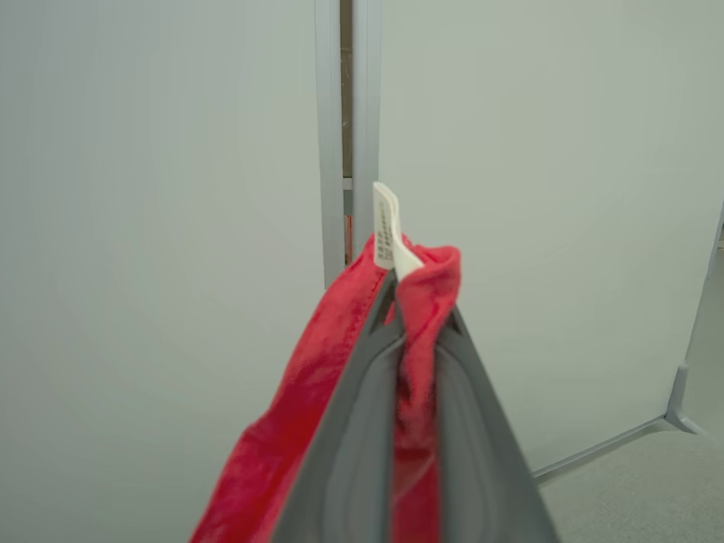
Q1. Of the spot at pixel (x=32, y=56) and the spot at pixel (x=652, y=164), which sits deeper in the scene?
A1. the spot at pixel (x=652, y=164)

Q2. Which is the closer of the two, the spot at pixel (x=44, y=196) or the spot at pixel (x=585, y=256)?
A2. the spot at pixel (x=44, y=196)

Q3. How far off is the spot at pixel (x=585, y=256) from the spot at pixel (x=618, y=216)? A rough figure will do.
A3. 112 mm

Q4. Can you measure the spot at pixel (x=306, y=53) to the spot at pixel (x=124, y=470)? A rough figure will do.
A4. 613 mm

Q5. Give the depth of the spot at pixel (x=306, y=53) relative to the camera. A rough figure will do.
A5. 469 mm

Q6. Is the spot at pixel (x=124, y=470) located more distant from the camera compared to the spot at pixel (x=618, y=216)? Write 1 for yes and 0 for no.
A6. 0

